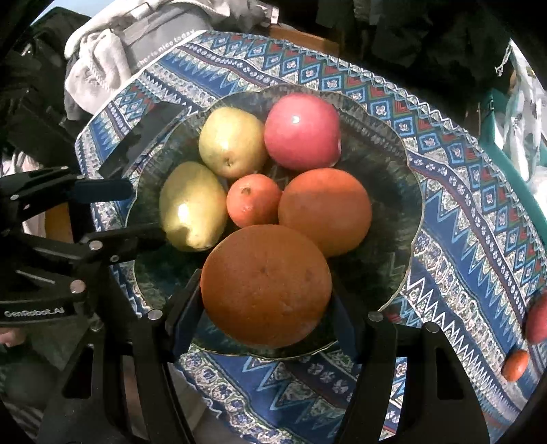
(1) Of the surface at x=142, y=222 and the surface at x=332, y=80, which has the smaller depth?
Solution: The surface at x=142, y=222.
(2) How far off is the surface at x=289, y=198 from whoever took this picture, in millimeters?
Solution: 137 millimeters.
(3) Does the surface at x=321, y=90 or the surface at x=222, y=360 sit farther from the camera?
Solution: The surface at x=321, y=90.
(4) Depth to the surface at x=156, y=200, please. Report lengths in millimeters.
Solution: 180 millimeters.
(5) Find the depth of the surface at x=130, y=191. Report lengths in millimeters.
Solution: 150 millimeters.
